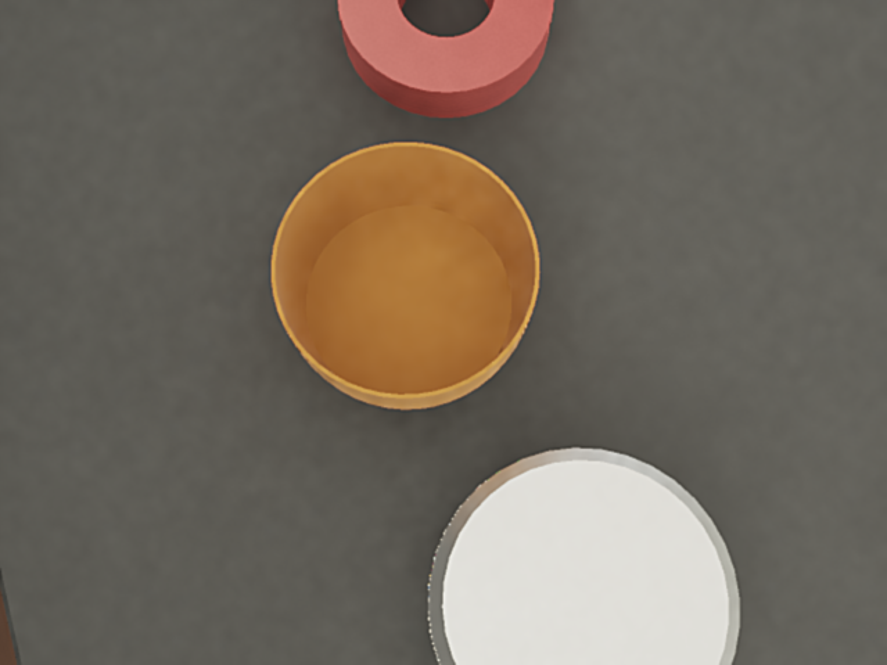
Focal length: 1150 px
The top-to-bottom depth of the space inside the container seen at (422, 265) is 0.037 m.
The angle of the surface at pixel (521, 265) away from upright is 8°.
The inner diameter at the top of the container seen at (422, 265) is 0.074 m.
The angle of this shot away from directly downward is 14°.
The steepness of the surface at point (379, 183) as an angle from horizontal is 82°.
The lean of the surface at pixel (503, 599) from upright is 90°.
